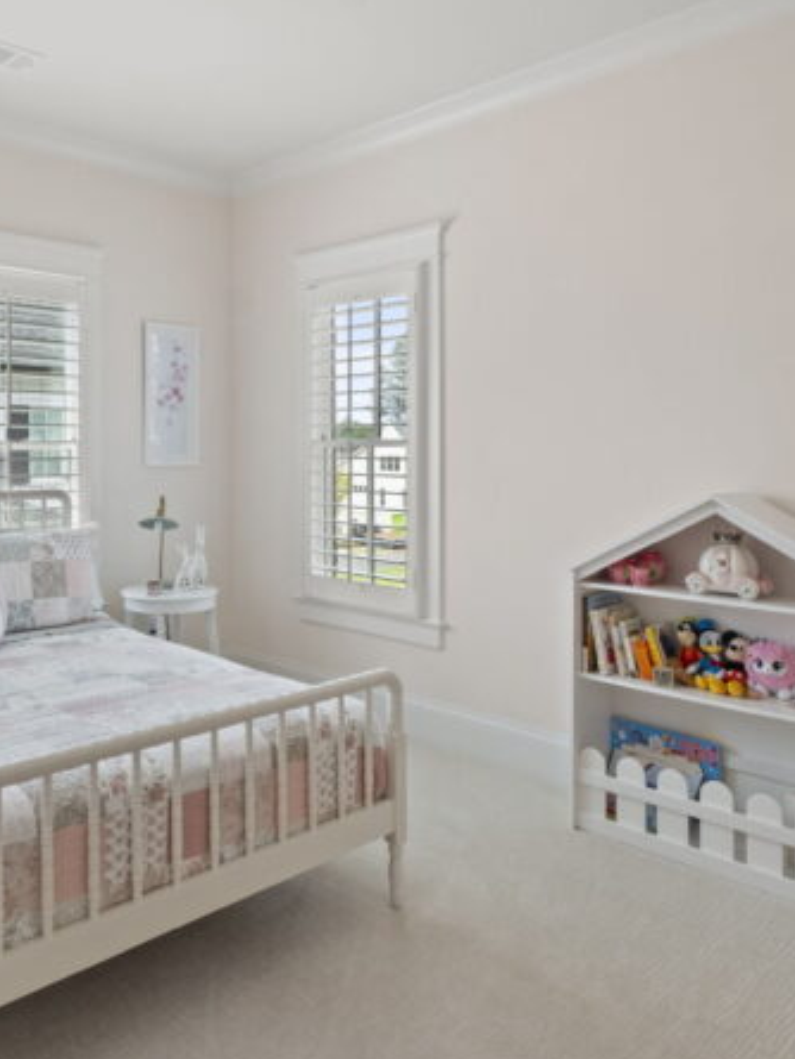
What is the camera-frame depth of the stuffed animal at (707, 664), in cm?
281.8
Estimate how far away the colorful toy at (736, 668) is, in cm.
277.7
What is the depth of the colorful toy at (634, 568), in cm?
299.5
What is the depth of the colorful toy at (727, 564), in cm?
271.5
